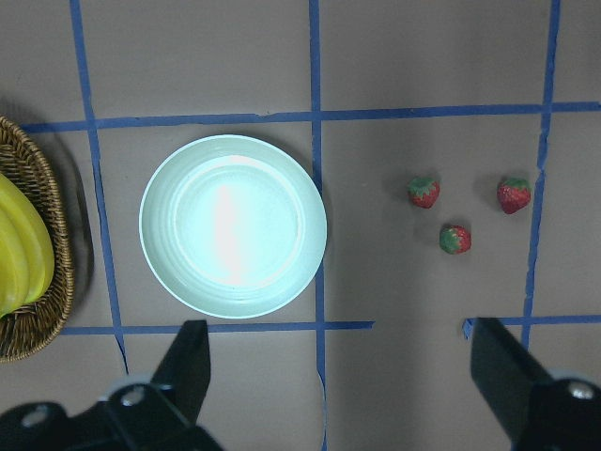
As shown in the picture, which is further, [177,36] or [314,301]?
[314,301]

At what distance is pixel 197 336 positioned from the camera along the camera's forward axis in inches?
5.14

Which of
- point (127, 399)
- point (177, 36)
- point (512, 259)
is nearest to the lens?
point (127, 399)

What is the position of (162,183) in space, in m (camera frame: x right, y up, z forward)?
(-0.150, 0.041, 0.454)

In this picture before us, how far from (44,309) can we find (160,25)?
33.2 cm

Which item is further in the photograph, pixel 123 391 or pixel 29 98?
pixel 29 98

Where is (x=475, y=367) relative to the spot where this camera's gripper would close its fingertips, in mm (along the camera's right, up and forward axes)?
(43, -8, -16)

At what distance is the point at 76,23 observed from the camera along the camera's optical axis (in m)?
0.43

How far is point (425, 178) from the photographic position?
1.478 feet

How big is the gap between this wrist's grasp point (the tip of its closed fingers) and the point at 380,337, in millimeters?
372

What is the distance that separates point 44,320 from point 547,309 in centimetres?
56.6

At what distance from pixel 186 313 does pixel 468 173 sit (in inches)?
13.76

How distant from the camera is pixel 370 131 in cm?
45.7

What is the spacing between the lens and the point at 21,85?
0.45m

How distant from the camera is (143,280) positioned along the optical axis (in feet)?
1.63

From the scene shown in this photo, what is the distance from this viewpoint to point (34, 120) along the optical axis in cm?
45.7

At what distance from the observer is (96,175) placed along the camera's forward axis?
0.47 m

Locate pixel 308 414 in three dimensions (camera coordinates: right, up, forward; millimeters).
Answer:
(1, -234, 537)

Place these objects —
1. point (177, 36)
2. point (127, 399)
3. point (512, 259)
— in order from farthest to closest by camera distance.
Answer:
1. point (512, 259)
2. point (177, 36)
3. point (127, 399)

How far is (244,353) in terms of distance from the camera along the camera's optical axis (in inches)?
20.39

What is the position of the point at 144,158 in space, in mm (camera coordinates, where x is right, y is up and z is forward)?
(-173, 69, 465)

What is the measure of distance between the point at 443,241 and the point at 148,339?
0.35m

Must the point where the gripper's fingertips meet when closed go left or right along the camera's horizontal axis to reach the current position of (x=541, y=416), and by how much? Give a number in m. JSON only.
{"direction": "right", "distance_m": 0.037}

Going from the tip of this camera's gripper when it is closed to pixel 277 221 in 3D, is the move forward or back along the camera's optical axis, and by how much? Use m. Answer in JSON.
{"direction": "forward", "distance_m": 0.313}

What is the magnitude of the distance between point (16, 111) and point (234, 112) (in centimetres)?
22.7

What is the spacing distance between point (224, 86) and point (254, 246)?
16.9 cm
